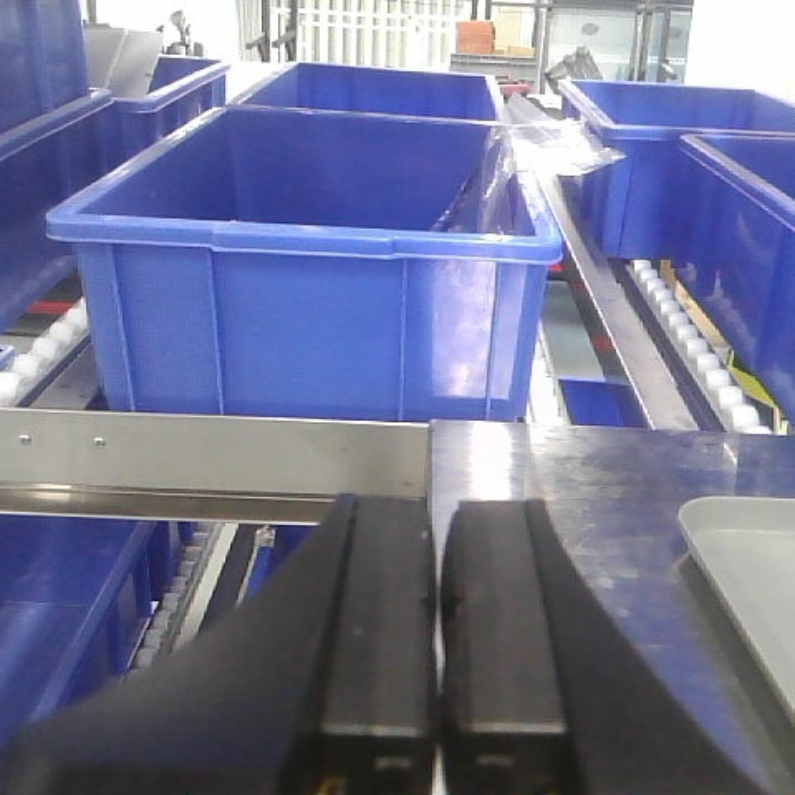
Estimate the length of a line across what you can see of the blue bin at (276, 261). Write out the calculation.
Physical span ≈ 32.0 cm
Edge pixels: (78, 254), (545, 271)
Span in pixels = √((545 - 78)² + (271 - 254)²) = 467 px
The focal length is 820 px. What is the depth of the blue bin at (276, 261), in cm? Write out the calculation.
Depth = focal length · physical span / span in pixels = 820 · 32.0 / 467 = 56.2 cm
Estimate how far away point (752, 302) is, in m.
0.76
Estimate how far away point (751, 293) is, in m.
0.77
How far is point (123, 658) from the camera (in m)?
1.13
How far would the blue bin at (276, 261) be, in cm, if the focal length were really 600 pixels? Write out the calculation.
Depth = focal length · physical span / span in pixels = 600 · 32.0 / 467 = 41.1 cm
